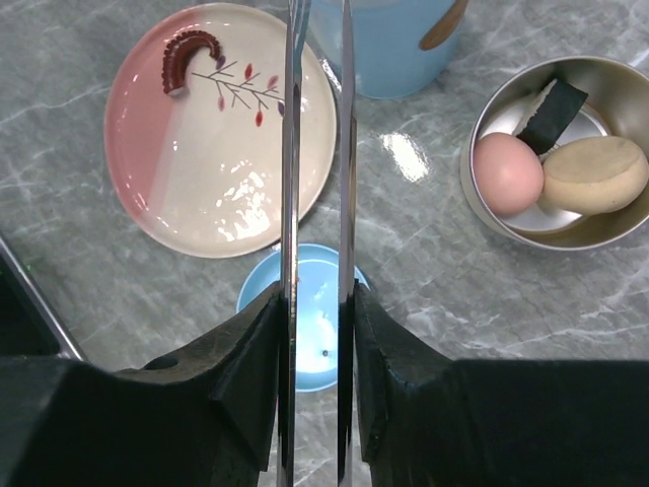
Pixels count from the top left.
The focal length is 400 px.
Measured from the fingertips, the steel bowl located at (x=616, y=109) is 0.24 m away.
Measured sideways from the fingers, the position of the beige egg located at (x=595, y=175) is 0.17 m to the right.
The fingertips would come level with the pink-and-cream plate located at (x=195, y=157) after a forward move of 0.19 m.
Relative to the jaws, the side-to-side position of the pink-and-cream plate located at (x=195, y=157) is 0.11 m to the left.
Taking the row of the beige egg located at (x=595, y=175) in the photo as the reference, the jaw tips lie below it.
